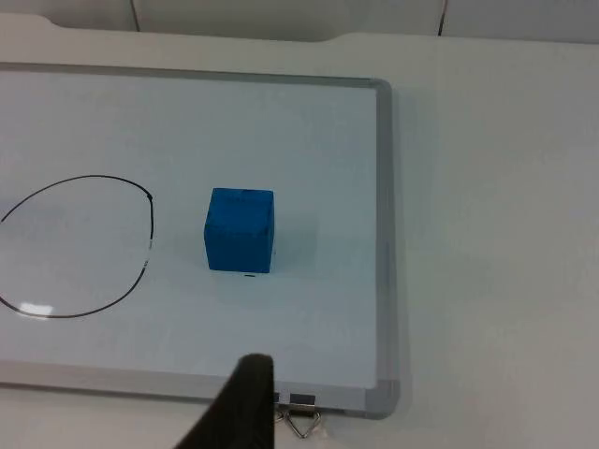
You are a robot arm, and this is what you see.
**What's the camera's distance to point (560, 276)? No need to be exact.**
About 47 cm from the camera.

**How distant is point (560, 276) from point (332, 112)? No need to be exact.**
It comes to 27 cm.

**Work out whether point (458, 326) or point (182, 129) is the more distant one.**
Point (182, 129) is further away.

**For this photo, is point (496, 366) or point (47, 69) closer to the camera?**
Point (496, 366) is the nearer one.

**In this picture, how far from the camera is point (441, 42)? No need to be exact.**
It's roughly 69 cm from the lens.

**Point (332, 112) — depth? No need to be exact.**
60 cm or so.

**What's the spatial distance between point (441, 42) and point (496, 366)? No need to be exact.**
I'd say 43 cm.

